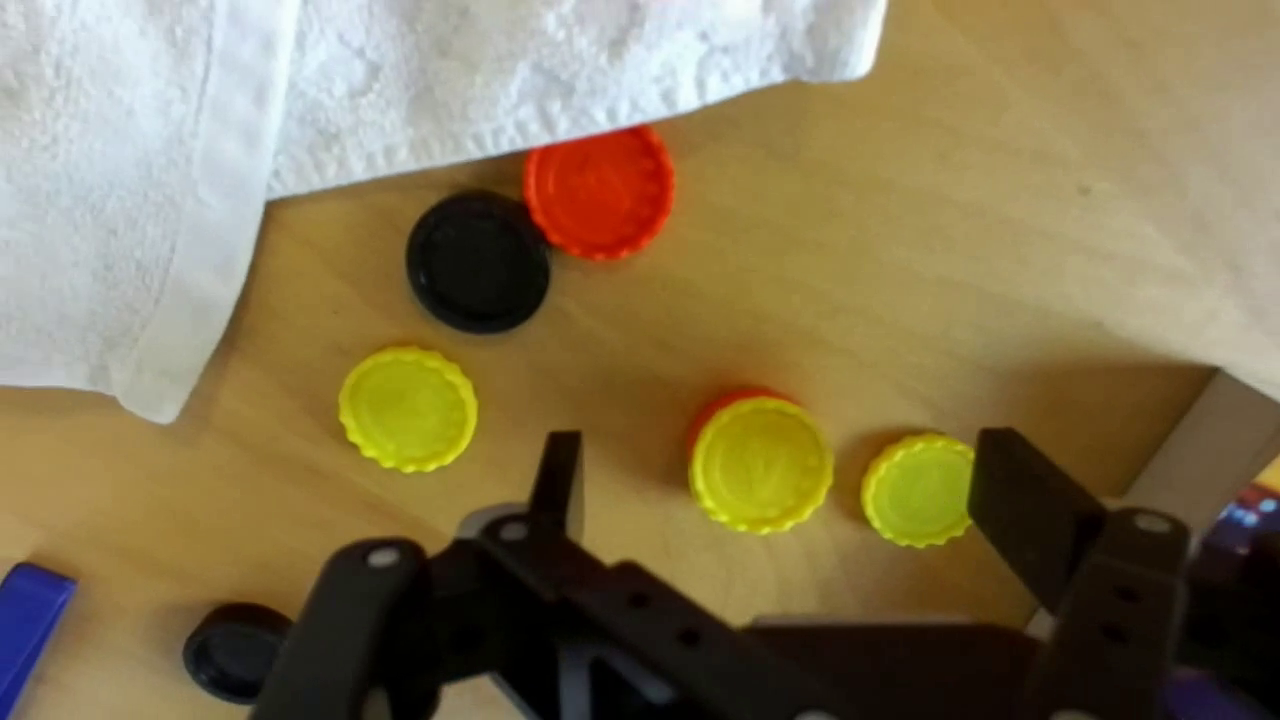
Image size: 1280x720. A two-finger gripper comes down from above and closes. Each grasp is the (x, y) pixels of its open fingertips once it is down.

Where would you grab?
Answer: [[648, 484], [867, 424]]

